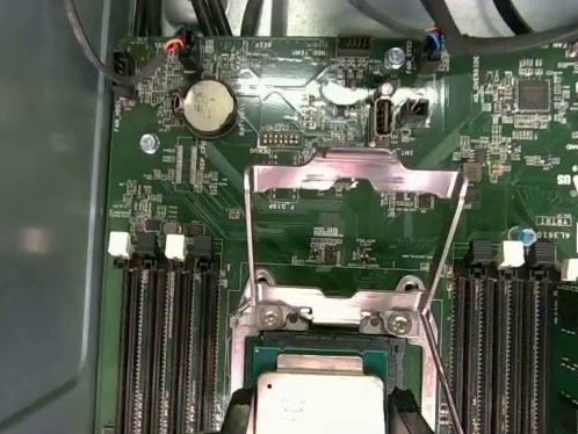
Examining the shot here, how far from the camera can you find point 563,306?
0.520 ft

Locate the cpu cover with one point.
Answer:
[344,172]

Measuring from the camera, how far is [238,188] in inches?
6.82

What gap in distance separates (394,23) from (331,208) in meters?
0.073

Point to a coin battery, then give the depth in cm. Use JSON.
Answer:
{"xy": [208, 107], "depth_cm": 17.4}

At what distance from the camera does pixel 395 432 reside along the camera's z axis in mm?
139

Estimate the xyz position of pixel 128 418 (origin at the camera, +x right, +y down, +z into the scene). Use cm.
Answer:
(-6.1, 7.7, 17.0)

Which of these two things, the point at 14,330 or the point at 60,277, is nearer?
the point at 14,330

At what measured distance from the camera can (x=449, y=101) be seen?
17.8 cm

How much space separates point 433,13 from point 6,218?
5.56 inches

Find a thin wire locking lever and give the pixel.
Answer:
(442, 382)

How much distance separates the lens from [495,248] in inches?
6.31

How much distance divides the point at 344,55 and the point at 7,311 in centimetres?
14.5

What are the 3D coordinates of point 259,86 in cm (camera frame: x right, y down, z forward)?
(-1.2, -5.1, 18.0)

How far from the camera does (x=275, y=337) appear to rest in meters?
0.160

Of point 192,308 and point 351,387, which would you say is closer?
point 351,387

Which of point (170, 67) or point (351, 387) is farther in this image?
point (170, 67)

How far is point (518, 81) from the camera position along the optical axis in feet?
0.583

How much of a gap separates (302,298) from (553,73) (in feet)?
0.415

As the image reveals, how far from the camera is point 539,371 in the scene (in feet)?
0.541
